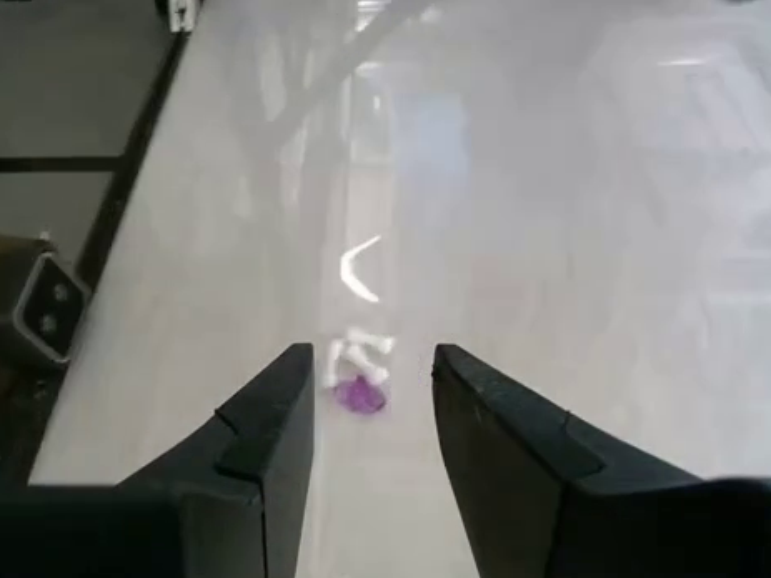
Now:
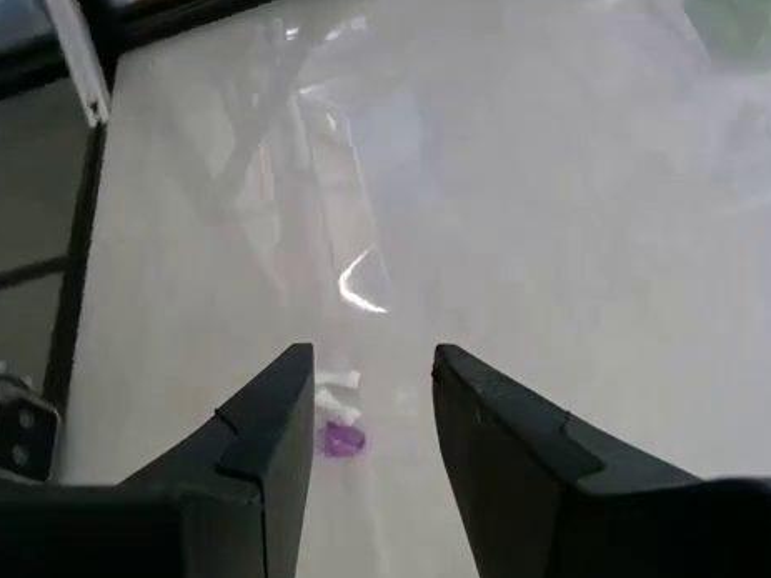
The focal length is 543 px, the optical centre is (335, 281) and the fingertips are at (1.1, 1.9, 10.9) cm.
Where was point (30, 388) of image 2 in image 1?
[67, 264]
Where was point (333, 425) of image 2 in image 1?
[362, 380]
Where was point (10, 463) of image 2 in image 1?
[39, 329]
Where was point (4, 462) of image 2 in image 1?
[33, 325]
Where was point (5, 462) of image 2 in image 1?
[34, 326]
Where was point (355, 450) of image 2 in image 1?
[375, 410]
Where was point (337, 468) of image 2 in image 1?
[357, 428]
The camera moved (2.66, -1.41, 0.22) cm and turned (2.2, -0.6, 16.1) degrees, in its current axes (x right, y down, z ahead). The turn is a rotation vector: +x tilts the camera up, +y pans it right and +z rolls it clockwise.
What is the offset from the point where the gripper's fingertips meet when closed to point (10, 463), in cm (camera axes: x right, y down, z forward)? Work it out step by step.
In image 1: (39, 329)
Lens distortion: small
Corrected for the turn = (39, 329) rotated by (-2.2, 0.6, -16.1) degrees = (72, 429)
Parallax in x = 72 - 10 = 62 px
Pixels from centre = 72 - 335 = -263 px
Depth = (focal length * move right - pixels from centre * move ahead) / parallax = (543 * 2.66 - (-263) * 0.22) / 62 = (1444.38 - (-57.86)) / 62 = 1502.24 / 62 = 24.2 cm
Right of the camera = (x - centre x) * depth / focal length = (10 - 335) * 24.2 / 543 = -14.5 cm
Down from the camera = (y - centre y) * depth / focal length = (463 - 281) * 24.2 / 543 = 8.1 cm
Offset = (right, down, depth) - fingertips = (-14.5, 8.1, 24.2) - (1.1, 1.9, 10.9) = (-15.6, 6.2, 13.3) cm
Is that point where the fingertips would close? no
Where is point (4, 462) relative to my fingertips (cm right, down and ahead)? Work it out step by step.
In image 1: (33, 325)
Lens distortion: small
Corrected for the turn = (33, 325) rotated by (-2.2, 0.6, -16.1) degrees = (65, 427)
Parallax in x = 65 - 4 = 61 px
Pixels from centre = 65 - 335 = -270 px
Depth = (focal length * move right - pixels from centre * move ahead) / parallax = (543 * 2.66 - (-270) * 0.22) / 61 = (1444.38 - (-59.4)) / 61 = 1503.78 / 61 = 24.7 cm
Right of the camera: about -15.3 cm
Down from the camera: about 8.3 cm
Offset = (right, down, depth) - fingertips = (-15.3, 8.3, 24.7) - (1.1, 1.9, 10.9) = (-16.4, 6.4, 13.8) cm
Is that point where the fingertips would close? no
